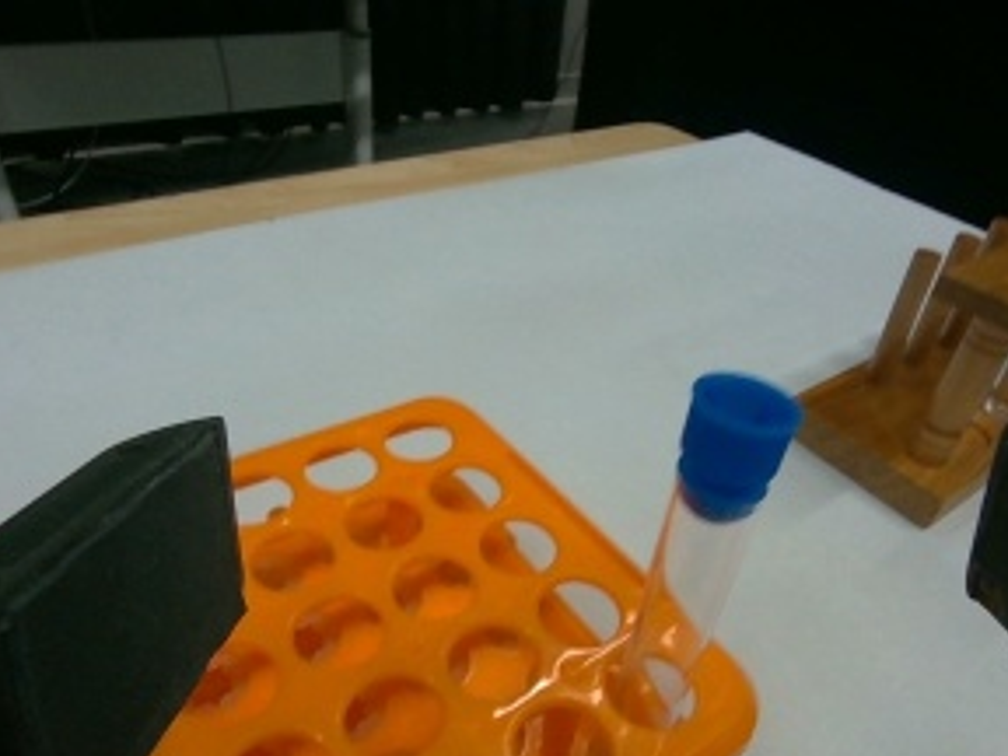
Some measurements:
* **the orange rack-the blue cap located at [747, 414] closer to camera:** The blue cap
* **the blue cap located at [747, 414] aperture needed:** 0.014 metres
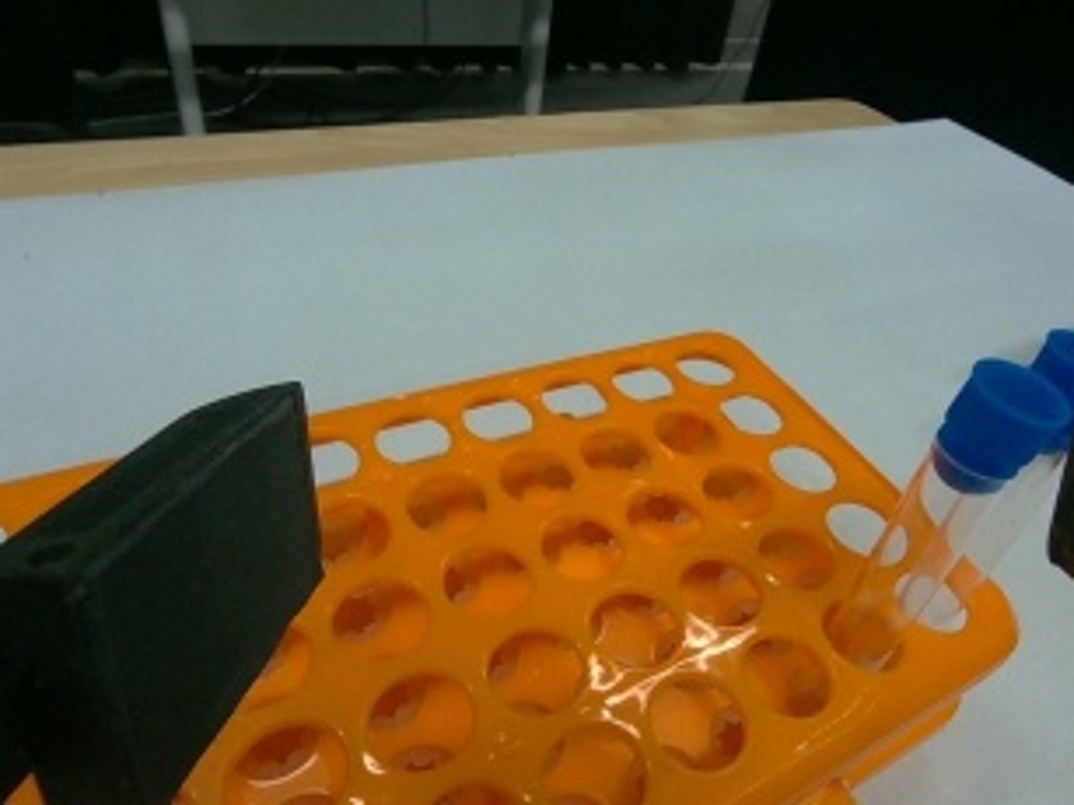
* **the blue cap located at [1012, 411]-the orange rack closer to camera:** The blue cap
